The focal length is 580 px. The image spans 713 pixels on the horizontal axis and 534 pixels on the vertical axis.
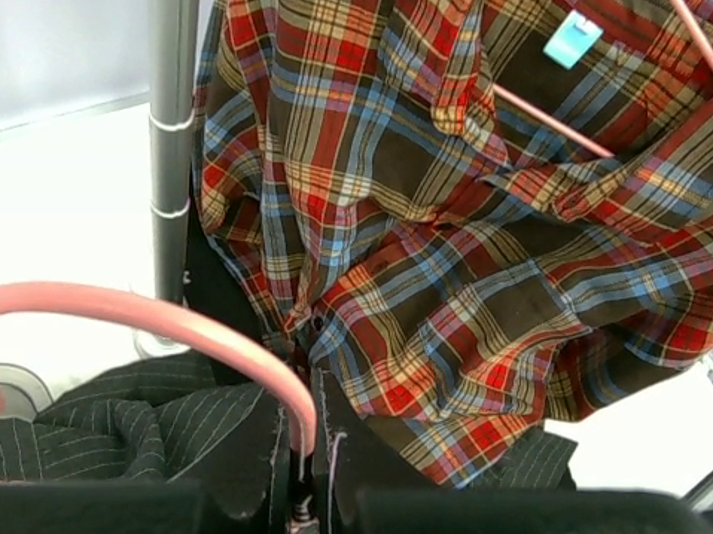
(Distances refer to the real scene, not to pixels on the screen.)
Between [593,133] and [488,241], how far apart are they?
4.96 inches

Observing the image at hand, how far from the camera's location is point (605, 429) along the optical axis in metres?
0.67

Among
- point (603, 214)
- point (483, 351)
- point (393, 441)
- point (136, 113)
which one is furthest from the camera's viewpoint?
point (136, 113)

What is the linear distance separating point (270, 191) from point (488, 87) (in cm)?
20.3

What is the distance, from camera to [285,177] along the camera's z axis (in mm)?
486

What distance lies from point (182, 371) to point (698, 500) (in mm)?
489

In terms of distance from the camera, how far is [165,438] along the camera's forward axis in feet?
1.28

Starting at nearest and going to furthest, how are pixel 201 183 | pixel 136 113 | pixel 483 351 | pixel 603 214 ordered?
pixel 603 214 < pixel 483 351 < pixel 201 183 < pixel 136 113

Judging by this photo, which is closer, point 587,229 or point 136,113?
point 587,229

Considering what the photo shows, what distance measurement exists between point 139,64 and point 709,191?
589 mm

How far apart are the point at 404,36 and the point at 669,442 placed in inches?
23.10

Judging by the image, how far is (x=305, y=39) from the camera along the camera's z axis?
399 millimetres

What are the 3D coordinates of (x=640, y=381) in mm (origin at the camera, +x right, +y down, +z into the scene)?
(205, 83, 428)

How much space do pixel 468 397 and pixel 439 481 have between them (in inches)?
14.36

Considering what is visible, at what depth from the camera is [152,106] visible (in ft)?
0.89

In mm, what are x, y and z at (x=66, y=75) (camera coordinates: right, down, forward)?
(-315, -208, 619)

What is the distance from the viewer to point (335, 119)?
0.42 m

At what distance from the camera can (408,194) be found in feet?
1.46

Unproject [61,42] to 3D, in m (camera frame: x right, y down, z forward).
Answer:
(-0.299, -0.228, 0.582)

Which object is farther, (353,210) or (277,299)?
(277,299)

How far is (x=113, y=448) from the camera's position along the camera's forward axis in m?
0.40

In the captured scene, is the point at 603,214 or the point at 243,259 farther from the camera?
the point at 243,259

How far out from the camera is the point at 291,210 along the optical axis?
0.50 meters
